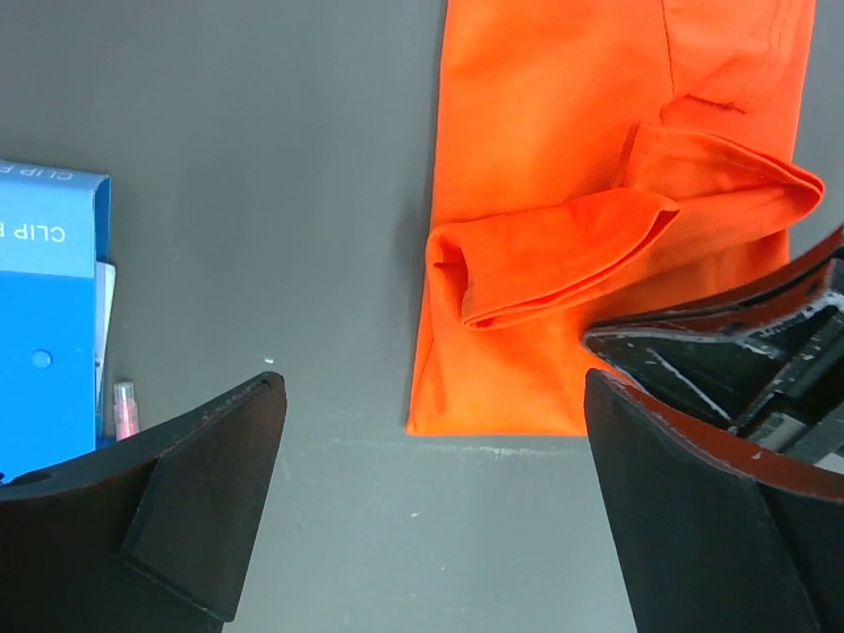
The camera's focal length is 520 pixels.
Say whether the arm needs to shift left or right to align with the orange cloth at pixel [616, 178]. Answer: right
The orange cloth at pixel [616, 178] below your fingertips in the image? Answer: no
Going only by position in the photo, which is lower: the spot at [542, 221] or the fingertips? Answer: the fingertips
